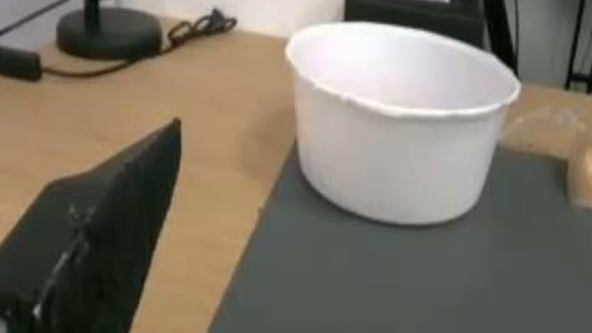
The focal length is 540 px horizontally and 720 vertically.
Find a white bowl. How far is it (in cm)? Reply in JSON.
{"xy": [432, 88], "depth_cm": 61.5}
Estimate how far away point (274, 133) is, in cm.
62.2
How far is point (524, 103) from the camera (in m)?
0.79
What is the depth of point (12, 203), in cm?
46.0
